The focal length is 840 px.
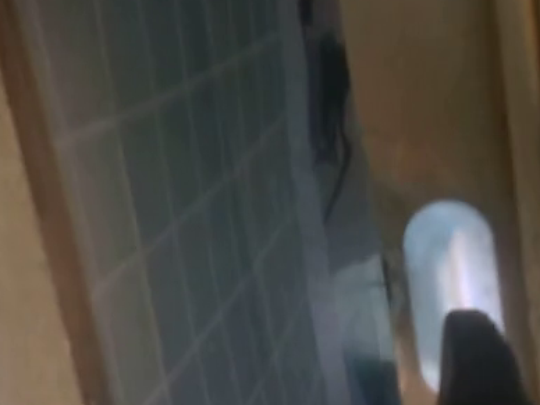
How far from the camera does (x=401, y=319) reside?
161 mm

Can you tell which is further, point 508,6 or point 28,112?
point 28,112

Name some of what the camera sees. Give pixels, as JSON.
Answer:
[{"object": "window", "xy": [176, 215]}]

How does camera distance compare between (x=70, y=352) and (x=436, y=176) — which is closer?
(x=436, y=176)

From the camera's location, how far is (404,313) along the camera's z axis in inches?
6.30

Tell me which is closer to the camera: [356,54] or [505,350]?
[505,350]

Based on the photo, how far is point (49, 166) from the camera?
0.196 m

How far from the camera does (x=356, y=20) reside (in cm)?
14.9

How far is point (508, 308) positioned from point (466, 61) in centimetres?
4.6

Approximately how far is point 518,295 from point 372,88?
0.046 metres

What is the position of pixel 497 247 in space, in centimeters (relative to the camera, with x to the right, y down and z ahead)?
(4.1, 0.8, 15.0)

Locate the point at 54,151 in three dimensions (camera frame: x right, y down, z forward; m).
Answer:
(-0.051, -0.012, 0.201)

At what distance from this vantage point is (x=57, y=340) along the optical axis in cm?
19.7

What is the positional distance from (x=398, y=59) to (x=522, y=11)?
2.3 cm

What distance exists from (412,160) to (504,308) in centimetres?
3.2

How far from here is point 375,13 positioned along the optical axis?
0.484ft

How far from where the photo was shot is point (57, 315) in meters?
0.195

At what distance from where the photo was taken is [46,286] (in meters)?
0.194
